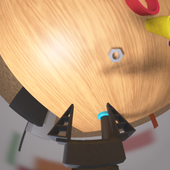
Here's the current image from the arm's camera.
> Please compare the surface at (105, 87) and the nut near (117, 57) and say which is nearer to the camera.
The nut near (117, 57) is nearer the lens.
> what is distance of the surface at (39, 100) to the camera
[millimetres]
Roughly 367 millimetres from the viewpoint.
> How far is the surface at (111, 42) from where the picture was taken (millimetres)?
182 millimetres or so.
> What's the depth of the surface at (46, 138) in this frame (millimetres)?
The depth is 1268 millimetres.
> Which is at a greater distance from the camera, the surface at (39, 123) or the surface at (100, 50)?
I think the surface at (39, 123).
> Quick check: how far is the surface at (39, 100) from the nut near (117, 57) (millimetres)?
Just about 433 millimetres.
